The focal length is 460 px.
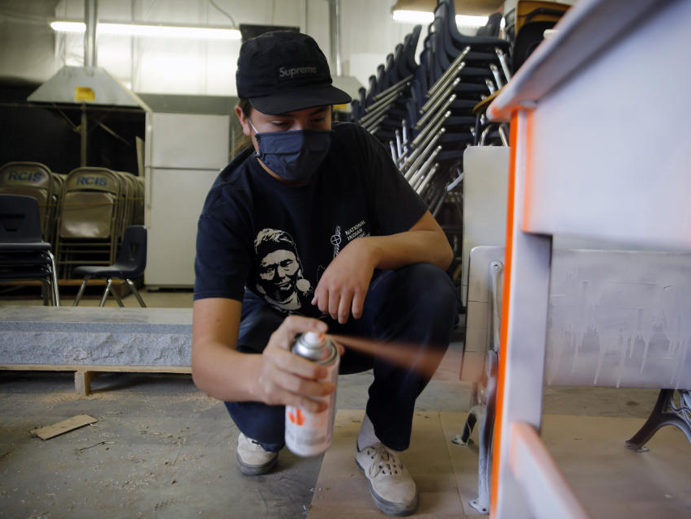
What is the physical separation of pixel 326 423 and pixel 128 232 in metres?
3.60

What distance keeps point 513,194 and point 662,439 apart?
56.4 inches

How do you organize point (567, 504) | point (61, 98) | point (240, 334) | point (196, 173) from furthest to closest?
point (61, 98), point (196, 173), point (240, 334), point (567, 504)

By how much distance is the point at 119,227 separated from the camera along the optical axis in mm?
6095

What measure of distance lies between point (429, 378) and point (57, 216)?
616 cm

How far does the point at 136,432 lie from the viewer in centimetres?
171

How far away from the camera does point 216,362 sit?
2.87 feet

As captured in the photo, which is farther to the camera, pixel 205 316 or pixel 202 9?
pixel 202 9

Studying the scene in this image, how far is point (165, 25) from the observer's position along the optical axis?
804 centimetres

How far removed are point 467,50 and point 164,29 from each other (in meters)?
7.12

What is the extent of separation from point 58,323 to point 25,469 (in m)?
0.93

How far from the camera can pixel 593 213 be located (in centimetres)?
45

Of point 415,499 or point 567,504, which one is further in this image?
point 415,499

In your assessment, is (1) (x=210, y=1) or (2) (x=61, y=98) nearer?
(2) (x=61, y=98)

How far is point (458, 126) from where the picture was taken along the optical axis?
9.83ft

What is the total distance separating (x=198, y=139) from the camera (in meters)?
5.85

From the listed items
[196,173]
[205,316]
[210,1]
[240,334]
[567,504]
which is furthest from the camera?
[210,1]

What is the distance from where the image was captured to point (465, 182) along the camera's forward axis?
1562mm

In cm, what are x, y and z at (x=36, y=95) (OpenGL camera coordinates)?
(-472, 250, -713)

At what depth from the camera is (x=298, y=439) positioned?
720mm

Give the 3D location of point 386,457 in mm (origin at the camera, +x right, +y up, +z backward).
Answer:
(112, -537, -1256)

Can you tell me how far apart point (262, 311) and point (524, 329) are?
2.59 ft

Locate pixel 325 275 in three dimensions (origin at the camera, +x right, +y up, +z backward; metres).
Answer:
(-0.04, -0.03, -1.01)
